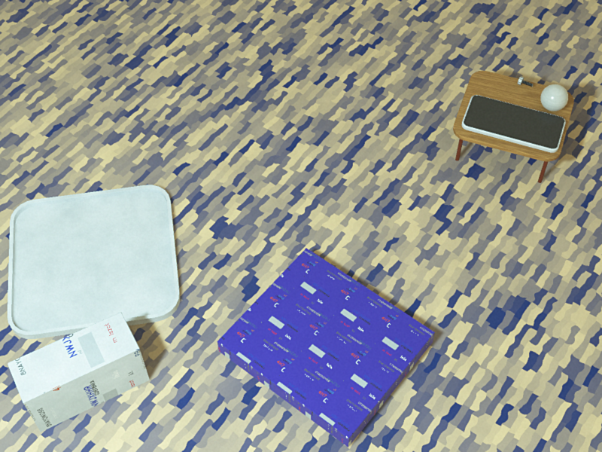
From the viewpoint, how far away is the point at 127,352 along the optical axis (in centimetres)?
122.9

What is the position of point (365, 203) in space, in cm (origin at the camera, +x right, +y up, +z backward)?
(10.3, 3.6, -148.6)

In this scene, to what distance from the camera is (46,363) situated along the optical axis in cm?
122.1

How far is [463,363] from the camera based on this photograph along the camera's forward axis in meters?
1.321

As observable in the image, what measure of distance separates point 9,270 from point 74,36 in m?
0.519

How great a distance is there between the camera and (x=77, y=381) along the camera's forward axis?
3.992ft

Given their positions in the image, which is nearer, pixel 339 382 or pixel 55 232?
pixel 339 382

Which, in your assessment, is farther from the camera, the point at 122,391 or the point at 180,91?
the point at 180,91

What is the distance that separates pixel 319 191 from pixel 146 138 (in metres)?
0.313

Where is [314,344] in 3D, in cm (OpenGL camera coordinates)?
(2.0, -16.7, -130.5)

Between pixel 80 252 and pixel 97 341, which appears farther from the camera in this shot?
pixel 80 252

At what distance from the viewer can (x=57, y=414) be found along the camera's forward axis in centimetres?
125.4

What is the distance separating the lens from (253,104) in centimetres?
161.2

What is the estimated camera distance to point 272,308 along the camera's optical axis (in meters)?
1.339

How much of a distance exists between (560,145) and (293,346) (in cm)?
53.3

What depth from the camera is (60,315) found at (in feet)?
4.492

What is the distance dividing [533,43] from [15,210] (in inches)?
37.58
